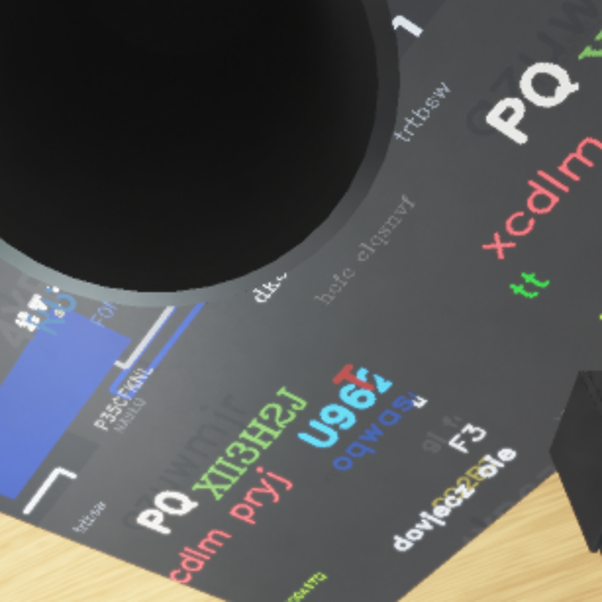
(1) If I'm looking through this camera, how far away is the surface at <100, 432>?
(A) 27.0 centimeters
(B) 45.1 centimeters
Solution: (A) 27.0 centimeters
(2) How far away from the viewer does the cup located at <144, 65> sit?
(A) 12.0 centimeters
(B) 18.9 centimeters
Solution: (B) 18.9 centimeters
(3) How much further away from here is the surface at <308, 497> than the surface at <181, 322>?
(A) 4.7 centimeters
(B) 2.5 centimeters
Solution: (A) 4.7 centimeters
